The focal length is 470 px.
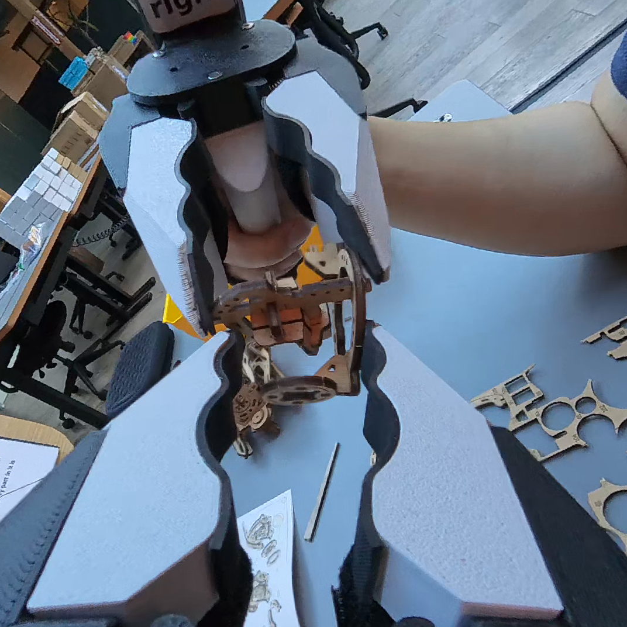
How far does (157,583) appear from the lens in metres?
0.061

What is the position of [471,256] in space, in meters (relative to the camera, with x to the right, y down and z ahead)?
(0.157, -0.053, 0.489)

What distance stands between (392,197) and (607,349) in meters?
0.193

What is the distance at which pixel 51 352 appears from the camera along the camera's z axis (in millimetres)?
2772

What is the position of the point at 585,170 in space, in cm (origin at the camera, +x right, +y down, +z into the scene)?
(16.8, -8.5, 30.9)

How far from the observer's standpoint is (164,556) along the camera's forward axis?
0.212 ft

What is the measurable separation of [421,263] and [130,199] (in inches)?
16.07

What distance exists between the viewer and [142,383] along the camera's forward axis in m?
0.726

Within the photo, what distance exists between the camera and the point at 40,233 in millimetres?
2823

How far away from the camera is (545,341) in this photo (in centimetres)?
37.7

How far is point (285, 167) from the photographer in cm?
19.6

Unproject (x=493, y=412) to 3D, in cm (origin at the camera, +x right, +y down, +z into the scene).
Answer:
(14.1, 8.0, 36.8)

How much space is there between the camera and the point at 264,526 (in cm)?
43.8

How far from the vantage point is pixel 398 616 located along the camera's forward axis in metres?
0.067
